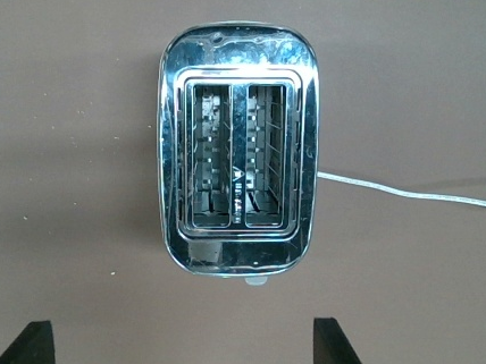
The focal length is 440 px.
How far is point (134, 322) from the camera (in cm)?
64.5
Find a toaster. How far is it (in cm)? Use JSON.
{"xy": [239, 162], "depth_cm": 42.5}
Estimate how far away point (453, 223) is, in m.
0.626
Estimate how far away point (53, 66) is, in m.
0.578
